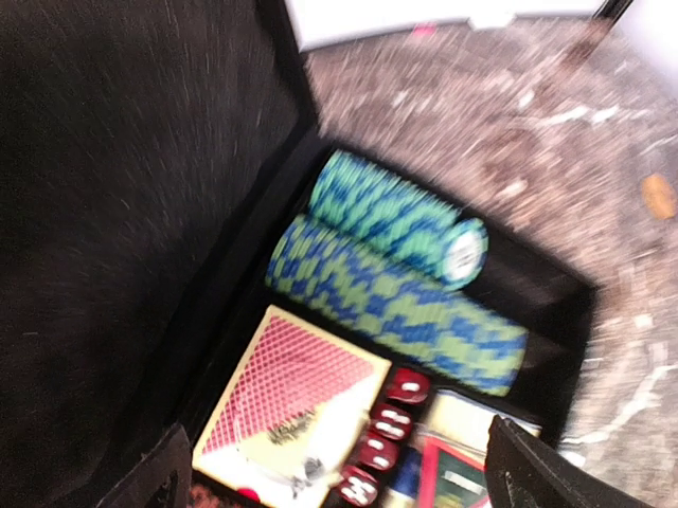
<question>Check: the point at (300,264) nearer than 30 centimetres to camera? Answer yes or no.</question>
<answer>yes</answer>
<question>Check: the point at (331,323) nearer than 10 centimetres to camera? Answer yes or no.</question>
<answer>no</answer>
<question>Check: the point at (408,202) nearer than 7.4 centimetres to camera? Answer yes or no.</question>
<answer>no</answer>
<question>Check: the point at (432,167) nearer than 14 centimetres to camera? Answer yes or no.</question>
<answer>no</answer>
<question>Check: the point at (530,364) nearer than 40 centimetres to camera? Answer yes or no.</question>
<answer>yes</answer>
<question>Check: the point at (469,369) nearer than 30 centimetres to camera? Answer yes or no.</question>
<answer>yes</answer>
